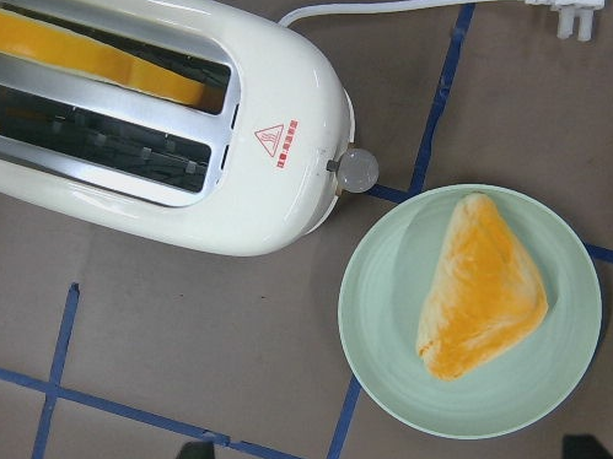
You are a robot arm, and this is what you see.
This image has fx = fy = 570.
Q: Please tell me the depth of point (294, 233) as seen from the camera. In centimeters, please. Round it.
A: 31 cm
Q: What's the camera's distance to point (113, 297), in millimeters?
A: 478 mm
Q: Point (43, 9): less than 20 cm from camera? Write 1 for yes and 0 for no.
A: 0
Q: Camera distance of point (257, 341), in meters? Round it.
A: 0.47 m
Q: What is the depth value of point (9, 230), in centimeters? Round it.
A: 48 cm
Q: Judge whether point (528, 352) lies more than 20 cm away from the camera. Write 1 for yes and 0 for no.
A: 1
